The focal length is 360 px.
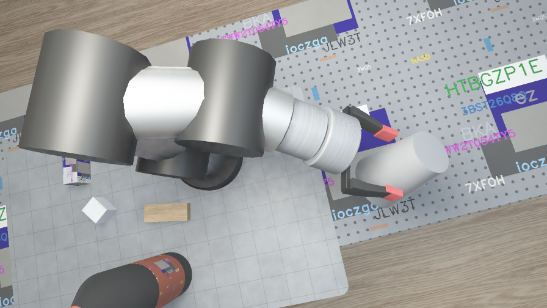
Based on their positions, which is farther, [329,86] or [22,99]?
[22,99]

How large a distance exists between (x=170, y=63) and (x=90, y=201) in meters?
0.330

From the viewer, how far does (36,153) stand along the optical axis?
789 mm

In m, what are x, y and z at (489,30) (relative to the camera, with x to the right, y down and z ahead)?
(0.434, -0.248, 0.724)

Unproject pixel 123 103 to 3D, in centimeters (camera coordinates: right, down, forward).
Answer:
(-14.8, -5.0, 35.7)

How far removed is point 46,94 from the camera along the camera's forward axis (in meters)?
0.331

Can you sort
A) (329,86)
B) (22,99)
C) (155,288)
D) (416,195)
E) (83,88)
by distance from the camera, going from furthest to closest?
(22,99) > (329,86) > (416,195) > (155,288) > (83,88)

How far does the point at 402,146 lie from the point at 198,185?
1.294 ft

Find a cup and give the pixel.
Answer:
(403, 165)

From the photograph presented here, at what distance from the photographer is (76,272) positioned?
0.739m

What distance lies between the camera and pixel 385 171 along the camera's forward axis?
49.8 centimetres

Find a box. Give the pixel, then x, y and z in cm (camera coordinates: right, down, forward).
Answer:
[76,172], at (-39.5, 3.6, 72.3)

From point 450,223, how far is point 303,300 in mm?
1003

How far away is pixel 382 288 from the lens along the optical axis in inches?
56.58

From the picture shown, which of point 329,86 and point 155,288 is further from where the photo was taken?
point 329,86

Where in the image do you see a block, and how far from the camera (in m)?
(99,210), 0.710 m

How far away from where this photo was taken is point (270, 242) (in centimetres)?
70.7

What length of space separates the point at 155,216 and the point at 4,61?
163.0 centimetres

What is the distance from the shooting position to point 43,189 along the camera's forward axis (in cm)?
77.4

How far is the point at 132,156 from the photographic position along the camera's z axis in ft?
1.263
